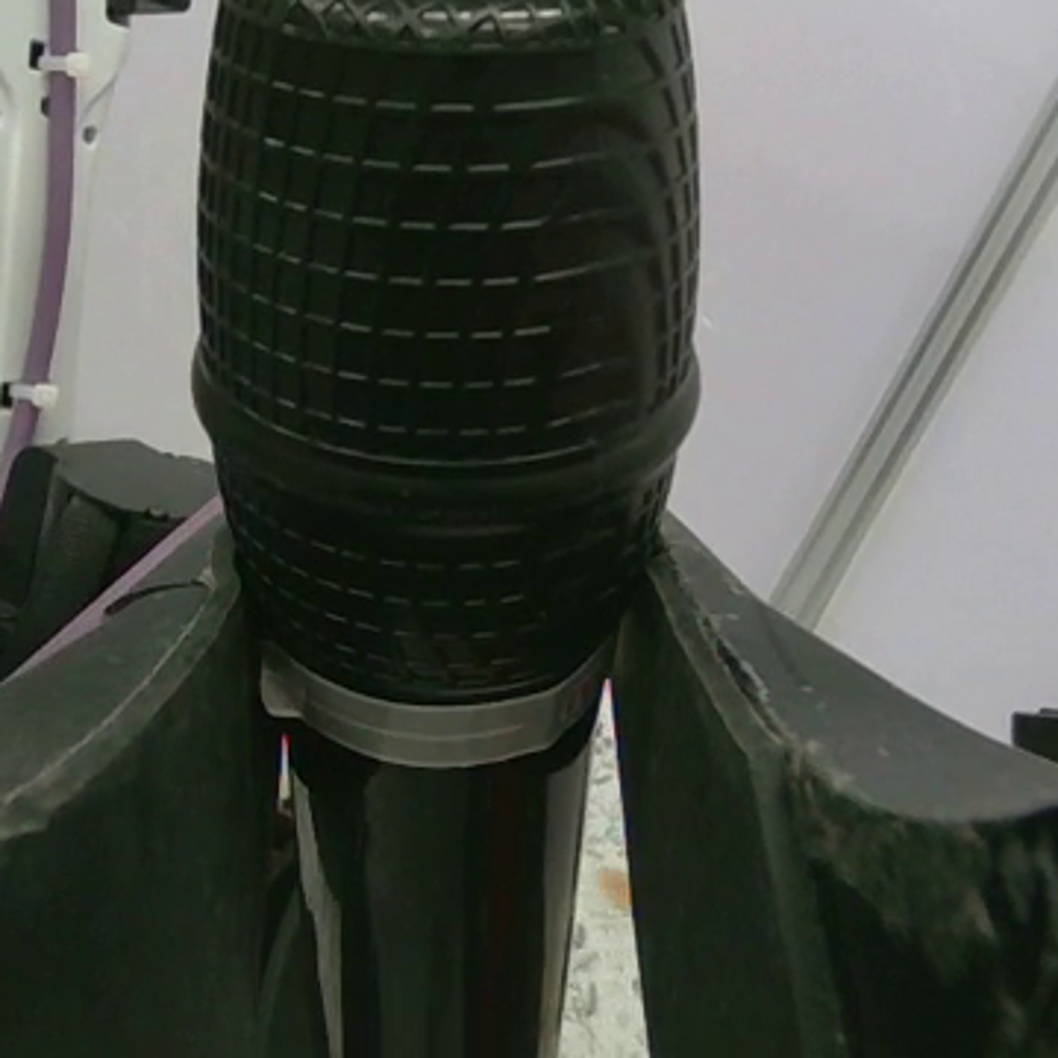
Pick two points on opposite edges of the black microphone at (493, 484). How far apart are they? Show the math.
Actual span ≈ 3.8 cm
Opposite edges: (221, 484), (668, 484)
Span in the image = 668 - 221 = 447 px
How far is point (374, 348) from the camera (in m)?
0.093
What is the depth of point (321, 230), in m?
0.091
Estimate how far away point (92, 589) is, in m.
0.312
